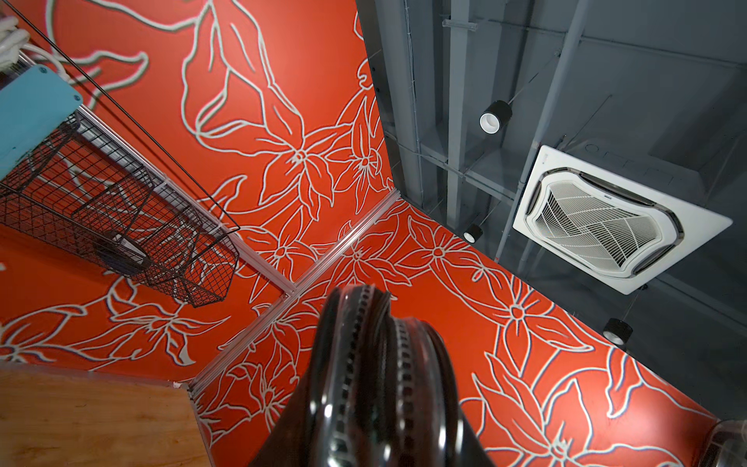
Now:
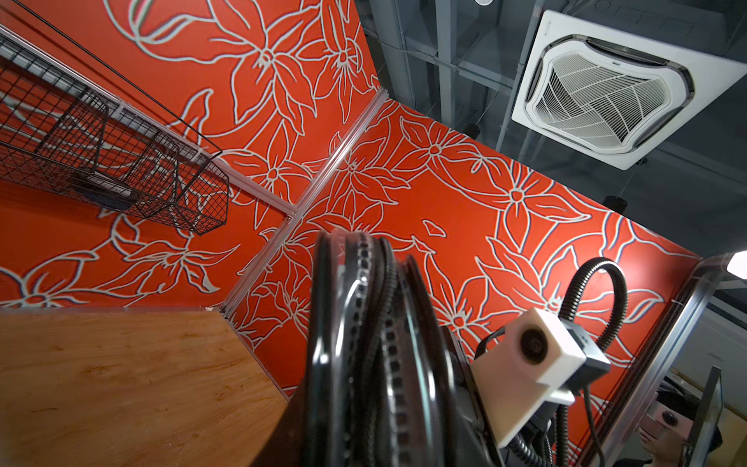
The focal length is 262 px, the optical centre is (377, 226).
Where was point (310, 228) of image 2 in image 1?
[304, 310]
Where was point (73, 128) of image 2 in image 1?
[116, 195]
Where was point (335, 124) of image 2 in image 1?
[348, 214]
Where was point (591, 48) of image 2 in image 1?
[584, 181]
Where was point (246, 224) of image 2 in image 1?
[242, 297]
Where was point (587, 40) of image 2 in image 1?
[580, 174]
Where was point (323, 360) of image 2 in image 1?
moved
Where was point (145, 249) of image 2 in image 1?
[135, 310]
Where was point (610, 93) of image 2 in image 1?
[605, 221]
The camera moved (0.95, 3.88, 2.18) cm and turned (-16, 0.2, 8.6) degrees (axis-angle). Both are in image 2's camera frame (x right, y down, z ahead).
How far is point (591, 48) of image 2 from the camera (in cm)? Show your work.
Same point in image 1: (584, 181)
Lens distortion: small, but non-square pixels can throw off triangulation
Depth by eye ≈ 152.4 cm
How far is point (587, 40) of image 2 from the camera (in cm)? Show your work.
Same point in image 1: (580, 174)
Lens distortion: small, but non-square pixels can throw off triangulation
Depth by eye ≈ 151.5 cm
